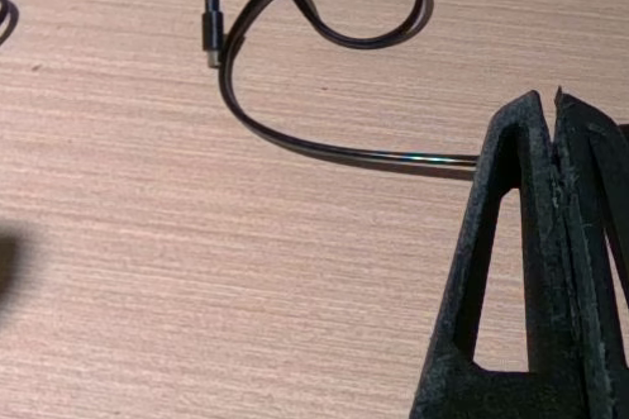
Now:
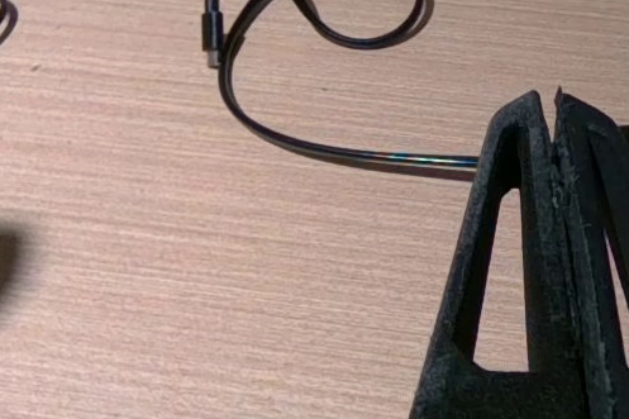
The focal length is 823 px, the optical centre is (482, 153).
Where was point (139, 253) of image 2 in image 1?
[140, 252]
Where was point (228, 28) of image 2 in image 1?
[228, 28]
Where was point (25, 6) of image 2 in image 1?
[27, 7]
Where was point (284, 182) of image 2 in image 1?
[284, 182]
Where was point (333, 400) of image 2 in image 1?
[333, 398]
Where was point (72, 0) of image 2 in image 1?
[73, 0]
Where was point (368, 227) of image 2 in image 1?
[368, 226]
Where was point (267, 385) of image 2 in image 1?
[267, 383]
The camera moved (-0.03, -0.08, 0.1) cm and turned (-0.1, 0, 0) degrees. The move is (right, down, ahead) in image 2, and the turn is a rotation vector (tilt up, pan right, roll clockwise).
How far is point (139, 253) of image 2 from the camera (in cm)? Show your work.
Same point in image 1: (140, 252)
Lens distortion: small
With the camera's turn undone = (140, 252) rotated by (0.1, 0, 0) degrees = (140, 251)
Disparity in y = 251 - 253 = -2 px, too small to triangulate
Estimated depth: about 27.7 cm
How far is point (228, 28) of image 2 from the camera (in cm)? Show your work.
Same point in image 1: (228, 28)
Lens distortion: small
With the camera's turn undone = (228, 28) rotated by (0.1, 0, 0) degrees = (228, 27)
Disparity in y = 27 - 28 = -1 px, too small to triangulate
Estimated depth: about 36.1 cm
